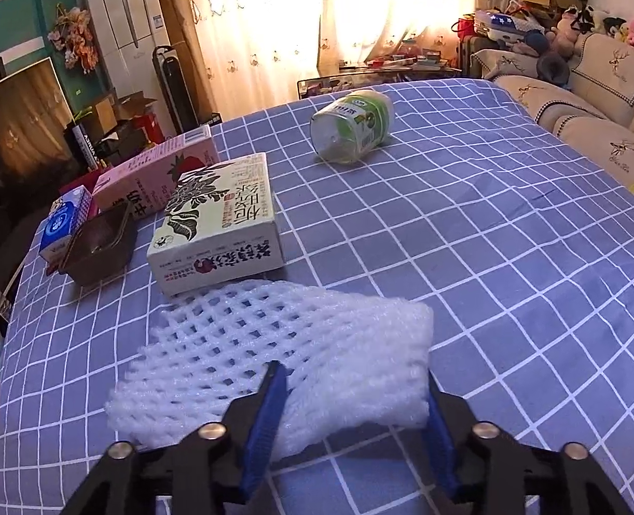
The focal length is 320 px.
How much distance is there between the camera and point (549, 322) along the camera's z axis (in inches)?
4.85

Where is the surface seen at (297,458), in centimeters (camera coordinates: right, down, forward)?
(-0.9, 7.5, 10.4)

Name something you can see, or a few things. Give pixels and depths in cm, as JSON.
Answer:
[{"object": "cream tea carton", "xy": [217, 226], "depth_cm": 15.5}, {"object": "green-labelled bottle", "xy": [352, 125], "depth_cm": 23.3}, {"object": "pink strawberry carton", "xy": [160, 180], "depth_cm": 24.5}, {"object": "brown tray", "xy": [100, 252], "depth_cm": 19.3}, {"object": "bench", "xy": [502, 263], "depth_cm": 15.5}]

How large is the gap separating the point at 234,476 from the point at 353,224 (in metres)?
0.159

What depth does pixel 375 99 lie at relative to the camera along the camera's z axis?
0.815ft

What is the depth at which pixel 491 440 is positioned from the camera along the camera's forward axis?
6.2 centimetres

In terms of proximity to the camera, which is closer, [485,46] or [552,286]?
[552,286]

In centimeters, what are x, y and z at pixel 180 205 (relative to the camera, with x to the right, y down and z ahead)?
(-8.3, -3.3, 18.2)

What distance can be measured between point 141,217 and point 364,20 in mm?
2659

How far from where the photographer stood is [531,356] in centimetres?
11.4

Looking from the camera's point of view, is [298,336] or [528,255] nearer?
[298,336]

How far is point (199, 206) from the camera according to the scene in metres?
0.177

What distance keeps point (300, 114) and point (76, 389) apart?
12.71 inches

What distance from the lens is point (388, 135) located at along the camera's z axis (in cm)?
28.8

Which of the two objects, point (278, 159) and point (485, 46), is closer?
point (278, 159)

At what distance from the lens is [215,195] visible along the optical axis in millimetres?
184

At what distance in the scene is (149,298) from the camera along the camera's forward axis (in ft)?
0.598

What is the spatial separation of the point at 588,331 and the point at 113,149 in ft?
6.551
